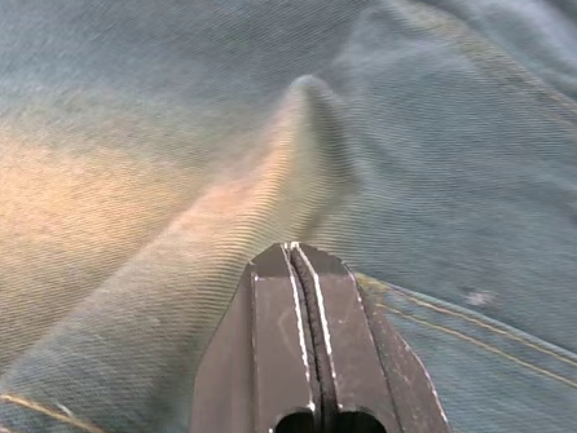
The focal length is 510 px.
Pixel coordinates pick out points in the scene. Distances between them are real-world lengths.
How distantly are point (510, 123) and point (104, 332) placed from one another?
0.377 ft

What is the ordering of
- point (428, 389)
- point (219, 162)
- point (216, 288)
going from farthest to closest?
1. point (219, 162)
2. point (216, 288)
3. point (428, 389)

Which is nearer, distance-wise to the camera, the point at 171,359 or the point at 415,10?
the point at 171,359

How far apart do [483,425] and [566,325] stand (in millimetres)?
32

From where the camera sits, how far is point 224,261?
0.10 m

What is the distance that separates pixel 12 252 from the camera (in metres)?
0.11

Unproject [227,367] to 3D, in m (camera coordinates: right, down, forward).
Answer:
(-0.008, 0.018, 0.062)

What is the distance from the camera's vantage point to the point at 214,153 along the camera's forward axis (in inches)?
5.22

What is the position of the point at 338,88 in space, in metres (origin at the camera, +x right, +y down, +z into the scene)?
(0.013, -0.035, 0.141)

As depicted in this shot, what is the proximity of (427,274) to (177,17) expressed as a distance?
10.4cm

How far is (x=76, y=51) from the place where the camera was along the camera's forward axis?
0.488 feet

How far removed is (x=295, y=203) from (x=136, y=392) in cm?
5.7

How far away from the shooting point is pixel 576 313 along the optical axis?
12.5 cm

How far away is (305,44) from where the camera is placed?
151 mm

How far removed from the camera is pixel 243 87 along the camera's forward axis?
0.480 ft

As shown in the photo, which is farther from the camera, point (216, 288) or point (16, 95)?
point (16, 95)

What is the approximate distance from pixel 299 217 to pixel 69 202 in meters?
0.06

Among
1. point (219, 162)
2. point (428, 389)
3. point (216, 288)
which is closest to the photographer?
point (428, 389)

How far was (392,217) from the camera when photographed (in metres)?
0.12

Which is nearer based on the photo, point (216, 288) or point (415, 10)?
point (216, 288)

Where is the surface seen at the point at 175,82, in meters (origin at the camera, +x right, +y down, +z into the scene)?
(-0.033, -0.039, 0.146)

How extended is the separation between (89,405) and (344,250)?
6.4 centimetres

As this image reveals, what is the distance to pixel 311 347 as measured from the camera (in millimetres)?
64
